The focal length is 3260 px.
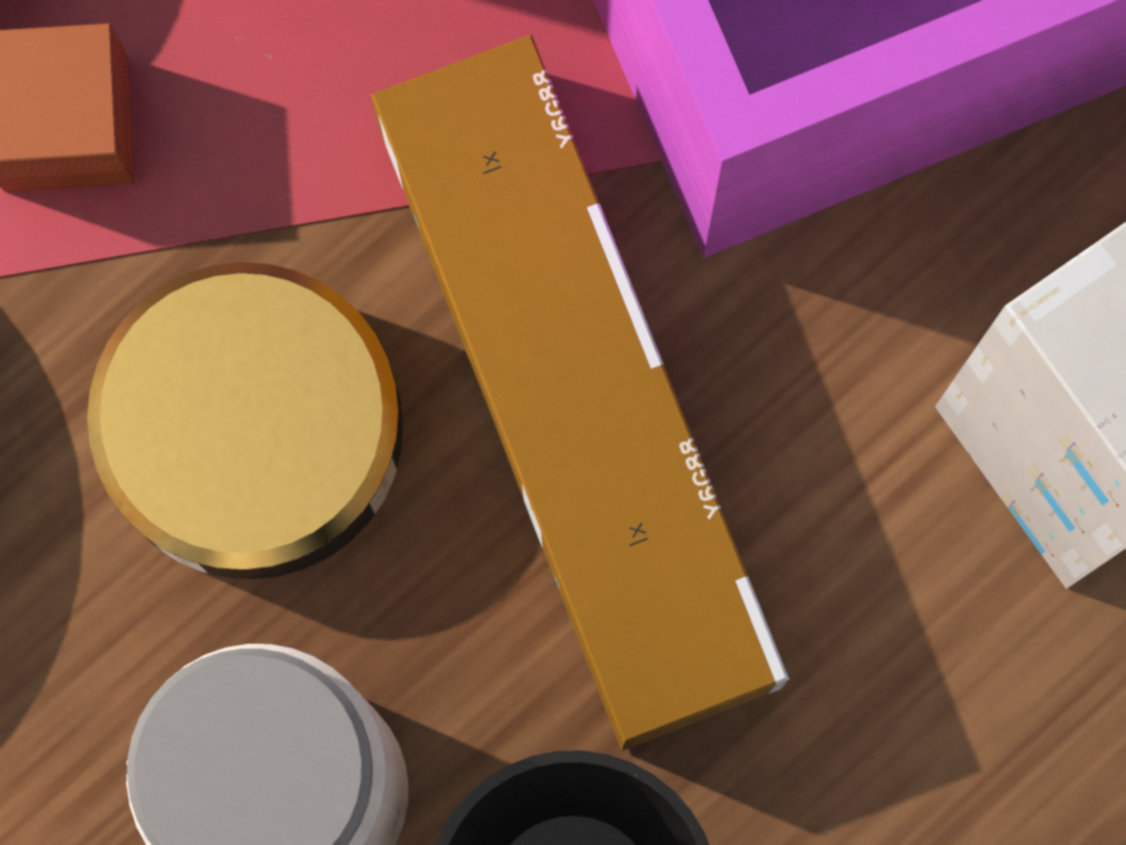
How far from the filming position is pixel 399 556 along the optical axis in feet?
3.01

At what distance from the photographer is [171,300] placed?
2.931ft

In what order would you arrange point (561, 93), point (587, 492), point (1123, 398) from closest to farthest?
point (1123, 398) < point (587, 492) < point (561, 93)

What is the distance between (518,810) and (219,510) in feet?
0.38

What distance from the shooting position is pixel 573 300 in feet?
2.91

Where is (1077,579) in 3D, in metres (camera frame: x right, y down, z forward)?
(0.141, 0.043, 0.893)

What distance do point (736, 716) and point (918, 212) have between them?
153 millimetres

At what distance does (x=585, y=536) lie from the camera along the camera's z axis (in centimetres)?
87.8

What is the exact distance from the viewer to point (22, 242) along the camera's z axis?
931 millimetres

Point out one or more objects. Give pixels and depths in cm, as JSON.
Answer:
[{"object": "can", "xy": [246, 421], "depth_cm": 88.8}]

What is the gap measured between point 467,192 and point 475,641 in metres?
0.13

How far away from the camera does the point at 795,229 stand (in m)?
0.93

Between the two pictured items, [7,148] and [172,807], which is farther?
[7,148]

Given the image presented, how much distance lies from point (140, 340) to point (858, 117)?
208mm

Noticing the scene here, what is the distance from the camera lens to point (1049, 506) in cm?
86.7

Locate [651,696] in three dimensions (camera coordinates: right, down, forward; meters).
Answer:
(0.024, 0.073, 0.872)

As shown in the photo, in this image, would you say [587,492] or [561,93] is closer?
[587,492]

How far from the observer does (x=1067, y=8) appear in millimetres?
818
